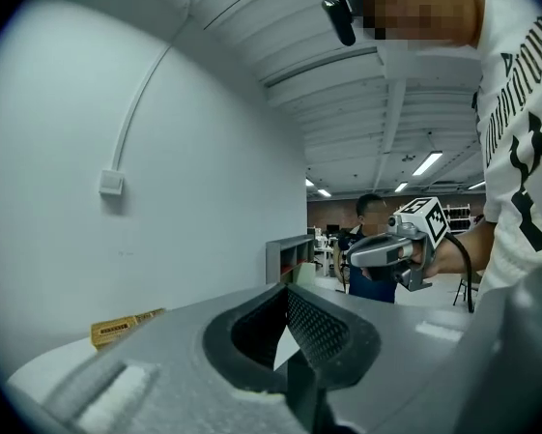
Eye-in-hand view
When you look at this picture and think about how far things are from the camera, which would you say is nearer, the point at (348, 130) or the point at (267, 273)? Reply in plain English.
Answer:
Measured from the camera, the closer of the point at (348, 130) and the point at (267, 273) is the point at (267, 273).
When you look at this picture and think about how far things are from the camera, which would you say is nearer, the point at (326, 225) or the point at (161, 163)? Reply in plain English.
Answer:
Measured from the camera, the closer of the point at (326, 225) and the point at (161, 163) is the point at (161, 163).
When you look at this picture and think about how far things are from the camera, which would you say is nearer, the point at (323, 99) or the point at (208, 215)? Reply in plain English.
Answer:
Measured from the camera, the closer of the point at (323, 99) and the point at (208, 215) is the point at (208, 215).
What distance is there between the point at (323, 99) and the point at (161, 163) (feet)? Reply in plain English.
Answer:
The distance of the point at (323, 99) from the point at (161, 163) is about 5.9 feet.
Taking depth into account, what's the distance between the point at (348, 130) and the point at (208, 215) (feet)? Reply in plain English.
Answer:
distance from the point at (348, 130) to the point at (208, 215) is roughly 7.8 feet
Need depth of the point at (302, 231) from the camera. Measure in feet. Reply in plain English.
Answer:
The range from the camera to the point at (302, 231) is 6.5 feet.
